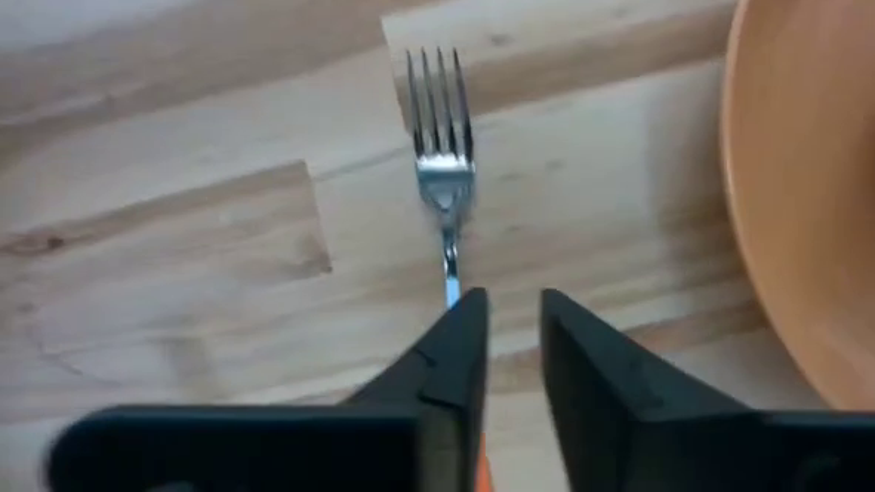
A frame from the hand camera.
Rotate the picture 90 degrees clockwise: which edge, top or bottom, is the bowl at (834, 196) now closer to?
bottom
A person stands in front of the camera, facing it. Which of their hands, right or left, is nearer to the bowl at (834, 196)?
left
